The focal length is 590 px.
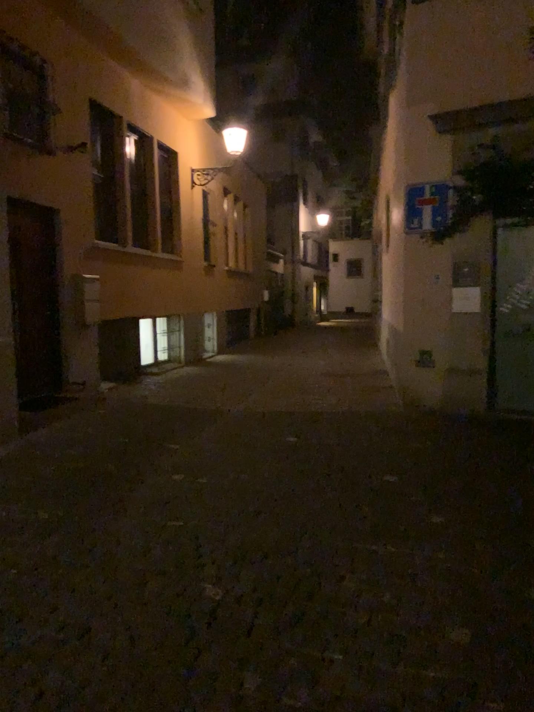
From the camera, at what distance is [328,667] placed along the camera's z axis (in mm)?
2398

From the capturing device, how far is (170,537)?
3592mm

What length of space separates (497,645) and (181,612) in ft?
4.65

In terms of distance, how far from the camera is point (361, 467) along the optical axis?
4781 mm

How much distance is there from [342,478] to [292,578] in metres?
1.55

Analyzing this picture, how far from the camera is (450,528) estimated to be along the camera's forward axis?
361 centimetres

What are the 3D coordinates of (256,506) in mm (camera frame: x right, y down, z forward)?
(-68, 1083, 4051)

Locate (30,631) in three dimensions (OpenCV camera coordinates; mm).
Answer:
(-1043, 1256, 2621)

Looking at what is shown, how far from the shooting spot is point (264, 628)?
8.74 ft

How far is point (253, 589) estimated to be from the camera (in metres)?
2.98

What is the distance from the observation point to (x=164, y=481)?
4.60 m

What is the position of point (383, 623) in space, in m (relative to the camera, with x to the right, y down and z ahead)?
(0.54, 1.25, 2.68)

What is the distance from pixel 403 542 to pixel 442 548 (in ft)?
0.72

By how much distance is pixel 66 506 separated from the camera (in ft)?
13.3

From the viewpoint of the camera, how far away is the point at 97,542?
3.52 metres
